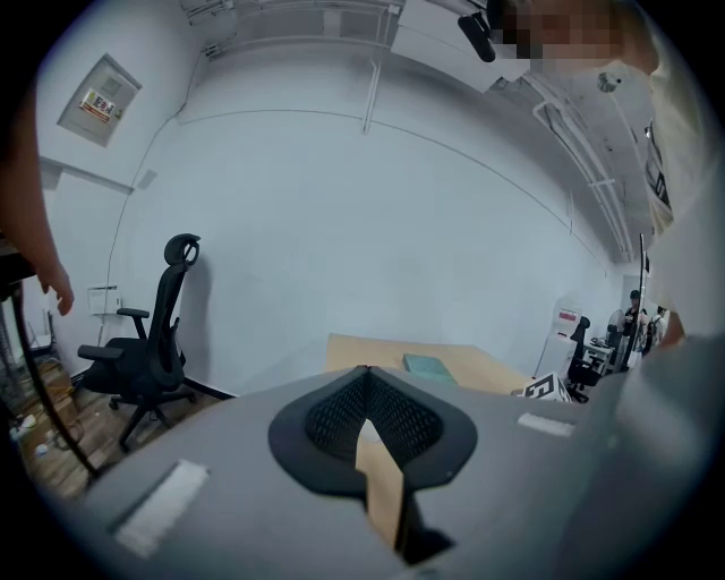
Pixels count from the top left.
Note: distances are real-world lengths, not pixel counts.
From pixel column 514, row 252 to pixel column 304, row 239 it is 60.8 inches.
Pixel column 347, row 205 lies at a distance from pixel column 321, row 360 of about 36.4 inches.
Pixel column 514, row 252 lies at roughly 43.3 inches from the camera.
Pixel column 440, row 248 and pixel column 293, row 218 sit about 34.7 inches from each other.
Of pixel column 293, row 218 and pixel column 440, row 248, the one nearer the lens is pixel column 293, row 218.
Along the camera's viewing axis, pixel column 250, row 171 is 31.3 inches out.
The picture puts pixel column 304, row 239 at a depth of 35.2 inches.
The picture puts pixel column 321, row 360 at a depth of 38.5 inches.
